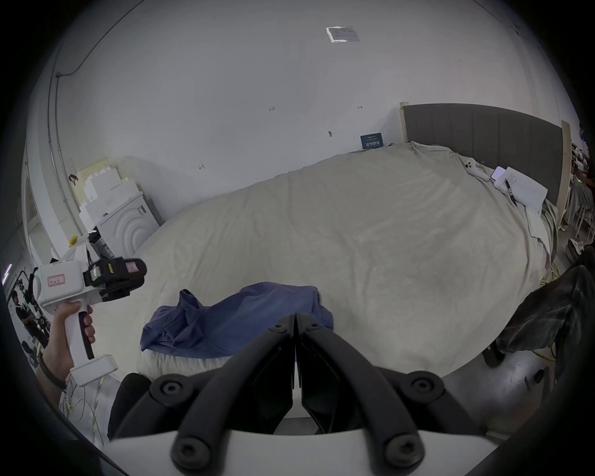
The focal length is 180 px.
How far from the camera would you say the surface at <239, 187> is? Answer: around 50.0 inches
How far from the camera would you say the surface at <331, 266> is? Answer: around 13.6 inches
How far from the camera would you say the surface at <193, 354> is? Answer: around 9.3 inches
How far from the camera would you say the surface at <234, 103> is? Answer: around 36.6 inches
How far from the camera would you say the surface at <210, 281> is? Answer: around 16.1 inches
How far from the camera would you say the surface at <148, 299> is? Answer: around 16.1 inches
